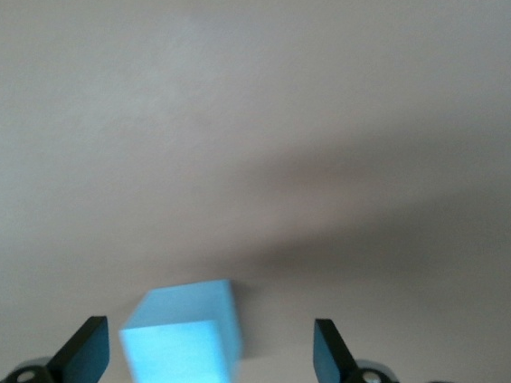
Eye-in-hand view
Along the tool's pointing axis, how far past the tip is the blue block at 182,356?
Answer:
2.6 centimeters
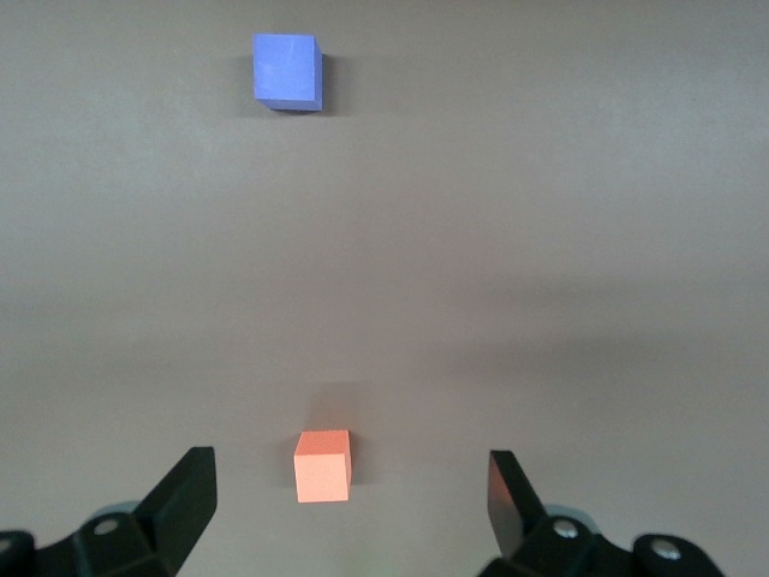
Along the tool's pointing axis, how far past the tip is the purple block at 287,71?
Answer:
31.7 centimeters
